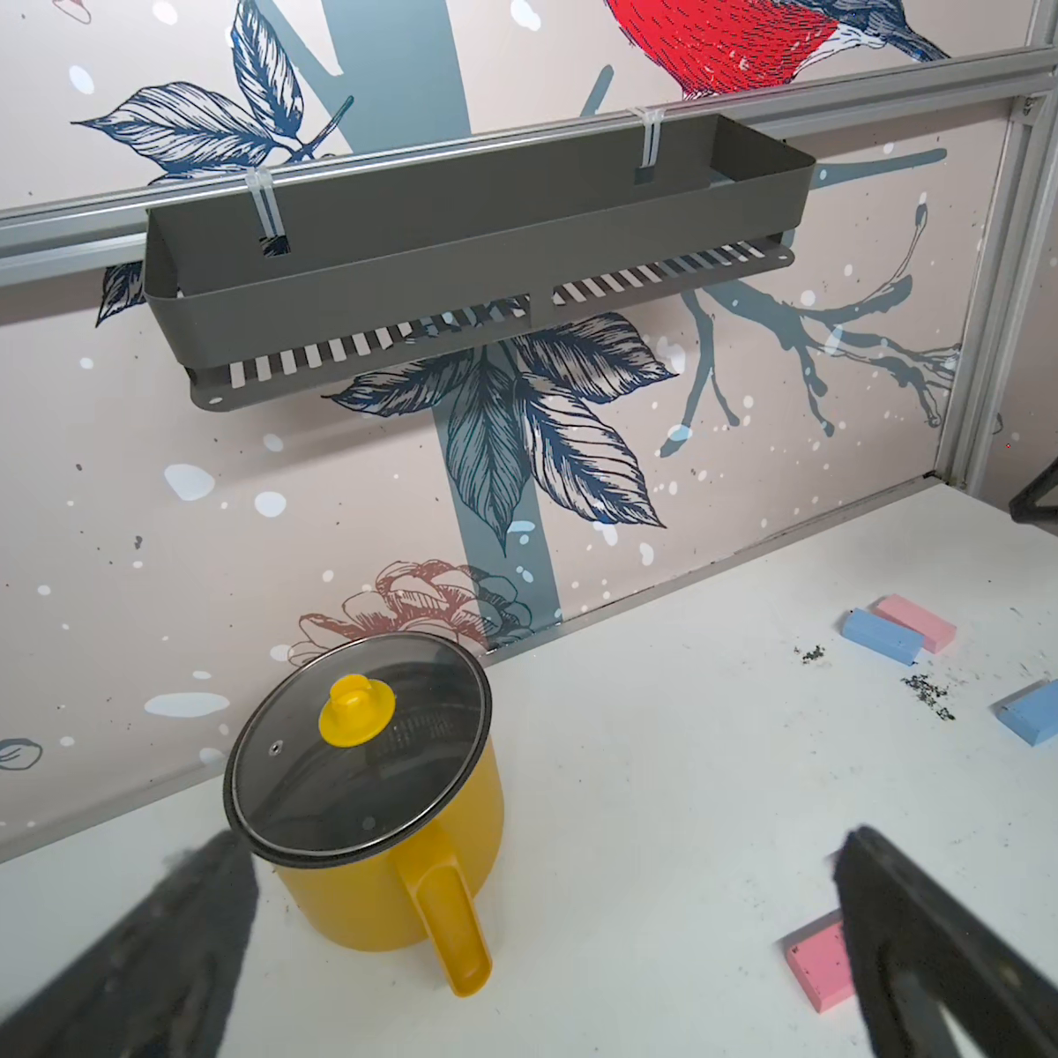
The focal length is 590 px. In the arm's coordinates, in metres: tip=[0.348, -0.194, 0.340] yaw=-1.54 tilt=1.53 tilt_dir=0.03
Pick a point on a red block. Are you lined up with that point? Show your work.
Red block: pixel (818, 960)
Where the gripper would land if it went straight down: below the picture
Error right in the picture ≈ 0.124 m
Error up in the picture ≈ 0.125 m
Picture right, in the arm's axes = (cos(yaw), sin(yaw)) = (cos(-1.54), sin(-1.54)) = (0.031, -1.000)
Picture up, in the arm's axes = (-sin(yaw), cos(yaw)) = (1.000, 0.031)
Move = error right * picture right + error up * picture up = 0.124 * (0.031, -1.000) + 0.125 * (1.000, 0.031) = (0.129, -0.120) m
Target = tip + move = (0.348, -0.194) + (0.129, -0.120) = (0.477, -0.314) m
Distance to move = sqrt(0.129^2 + (-0.120)^2) = 0.176 m
Lined up (within 0.02 m)? 0.176 >= 0.02, so no
